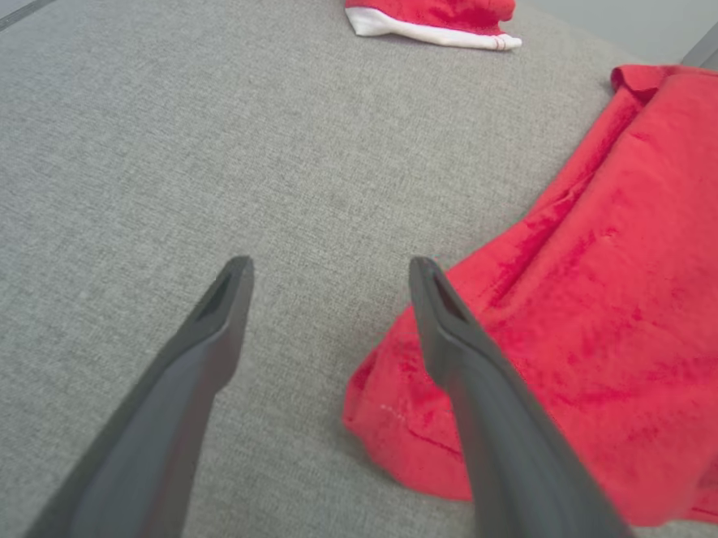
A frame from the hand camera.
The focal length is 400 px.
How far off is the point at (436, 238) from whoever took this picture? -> ~171 mm
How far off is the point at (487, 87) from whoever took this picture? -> ~235 mm
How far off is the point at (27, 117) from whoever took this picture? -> ~148 mm
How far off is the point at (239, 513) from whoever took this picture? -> ~115 mm
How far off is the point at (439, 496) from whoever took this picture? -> ~124 mm
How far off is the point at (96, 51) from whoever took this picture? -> ~176 mm
